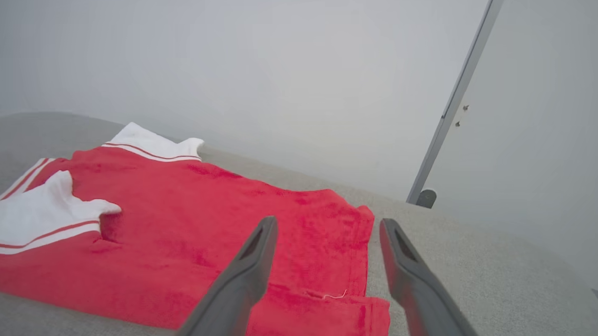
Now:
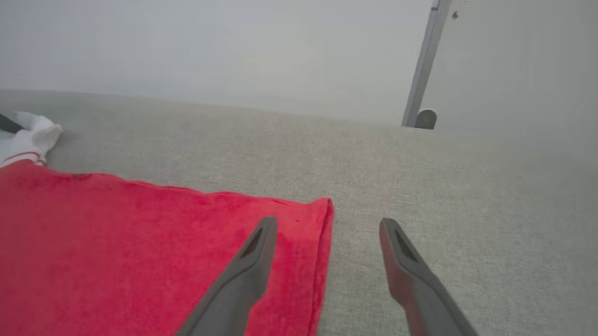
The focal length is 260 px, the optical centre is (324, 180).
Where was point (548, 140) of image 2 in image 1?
[530, 229]
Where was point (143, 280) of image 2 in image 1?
hidden
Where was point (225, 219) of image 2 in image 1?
[291, 256]
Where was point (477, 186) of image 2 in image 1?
[466, 259]
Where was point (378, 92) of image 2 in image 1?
[391, 170]
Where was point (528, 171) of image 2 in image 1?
[505, 253]
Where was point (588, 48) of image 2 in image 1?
[561, 160]
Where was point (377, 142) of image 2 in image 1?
[394, 215]
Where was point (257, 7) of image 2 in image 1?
[308, 95]
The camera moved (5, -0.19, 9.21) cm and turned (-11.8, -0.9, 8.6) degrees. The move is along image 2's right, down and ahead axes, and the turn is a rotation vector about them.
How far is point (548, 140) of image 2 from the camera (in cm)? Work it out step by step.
Match in image 1: (530, 229)
Lens distortion: too large to triangulate
Estimated depth ≈ 55.0 cm
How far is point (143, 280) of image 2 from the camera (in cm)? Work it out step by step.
Match in image 1: hidden, so can't triangulate
Estimated depth ≈ 15.7 cm
